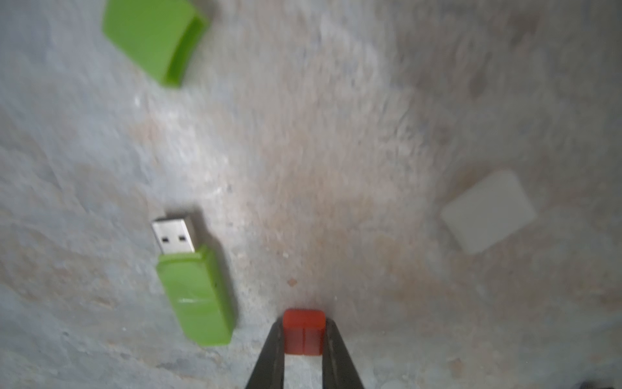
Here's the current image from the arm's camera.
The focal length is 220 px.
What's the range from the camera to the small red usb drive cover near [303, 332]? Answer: About 3.3 inches.
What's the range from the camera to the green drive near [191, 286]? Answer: About 3.1 inches.
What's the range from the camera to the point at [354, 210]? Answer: About 2.9 inches.
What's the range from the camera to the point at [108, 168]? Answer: About 2.8 inches.
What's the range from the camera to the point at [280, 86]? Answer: About 2.4 inches.
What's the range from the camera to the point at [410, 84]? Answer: About 2.3 inches.
